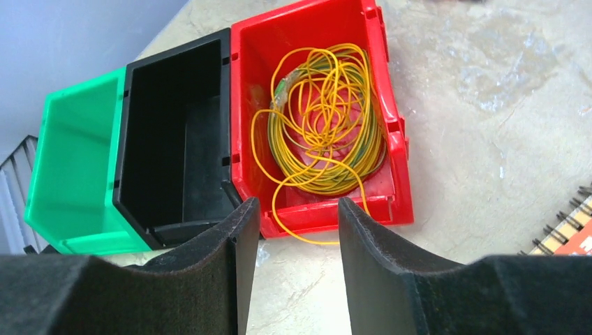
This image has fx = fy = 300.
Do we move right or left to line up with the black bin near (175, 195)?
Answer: From what I can see, left.
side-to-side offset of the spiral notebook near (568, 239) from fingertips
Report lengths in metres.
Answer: 0.178 m right, approximately.
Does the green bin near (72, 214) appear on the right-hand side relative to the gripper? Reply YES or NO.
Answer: NO.
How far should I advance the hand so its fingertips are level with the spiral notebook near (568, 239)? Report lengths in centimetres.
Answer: Roughly 0.7 cm.
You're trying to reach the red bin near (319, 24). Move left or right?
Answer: From what I can see, right.
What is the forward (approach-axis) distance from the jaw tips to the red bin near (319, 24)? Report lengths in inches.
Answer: Around 6.8 in to go.
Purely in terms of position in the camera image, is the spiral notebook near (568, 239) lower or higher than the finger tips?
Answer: The spiral notebook near (568, 239) is lower in the camera image.
